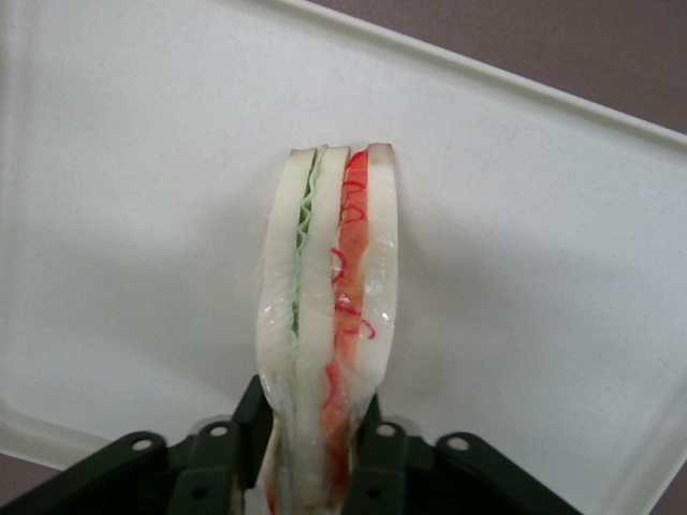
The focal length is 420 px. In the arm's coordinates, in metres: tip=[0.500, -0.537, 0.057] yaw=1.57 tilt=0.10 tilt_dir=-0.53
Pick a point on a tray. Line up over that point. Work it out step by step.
Tray: at (154, 117)
Where the gripper would land: (315, 396)
Gap right in the image ≈ -0.078 m
Gap up in the image ≈ 0.109 m
Image right, in the arm's axes = (cos(yaw), sin(yaw)) = (cos(1.57), sin(1.57)) = (0.001, 1.000)
Image up, in the arm's axes = (-sin(yaw), cos(yaw)) = (-1.000, 0.001)
Move = gap right * image right + gap up * image up = -0.078 * (0.001, 1.000) + 0.109 * (-1.000, 0.001) = (-0.109, -0.078) m
Goal = tip + move = (0.500, -0.537) + (-0.109, -0.078) = (0.391, -0.615) m
Distance to move = sqrt((-0.109)^2 + (-0.078)^2) = 0.134 m
Lined up to begin with (within 0.02 m)? 0.134 >= 0.02, so no
